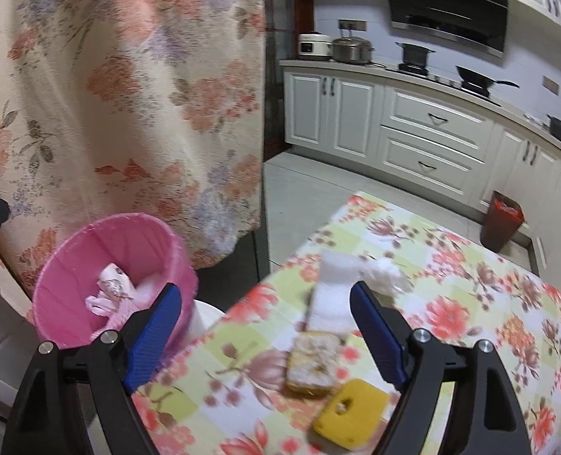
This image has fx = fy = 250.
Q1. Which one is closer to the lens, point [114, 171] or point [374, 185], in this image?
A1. Point [114, 171]

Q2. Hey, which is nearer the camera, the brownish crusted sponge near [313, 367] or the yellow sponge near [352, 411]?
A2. The yellow sponge

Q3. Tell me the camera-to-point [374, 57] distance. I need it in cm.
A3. 156.1 centimetres

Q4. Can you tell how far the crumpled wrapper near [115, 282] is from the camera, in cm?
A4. 33.3 centimetres

